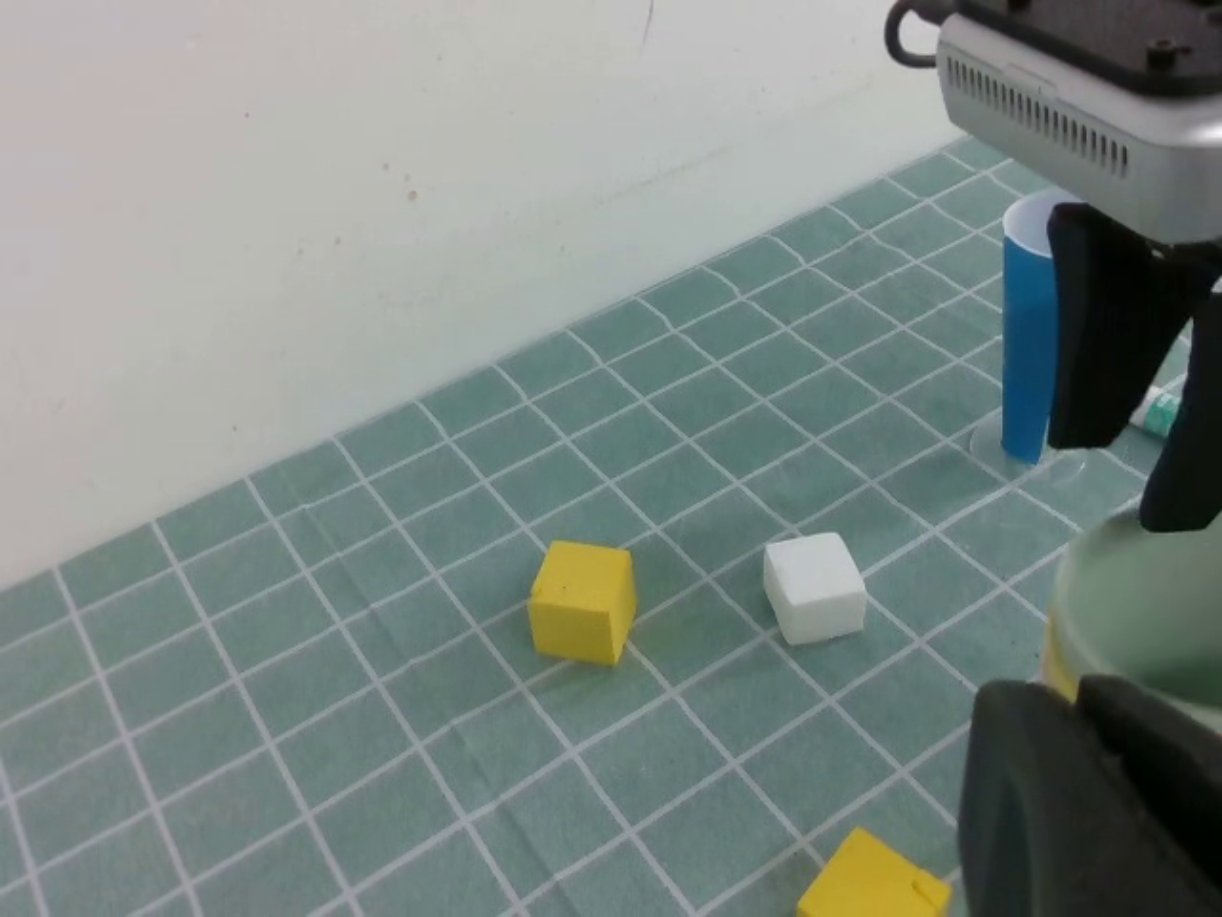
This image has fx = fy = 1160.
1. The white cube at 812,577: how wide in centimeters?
3.8
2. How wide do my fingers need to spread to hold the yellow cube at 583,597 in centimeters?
4.6
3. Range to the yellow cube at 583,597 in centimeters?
47.9
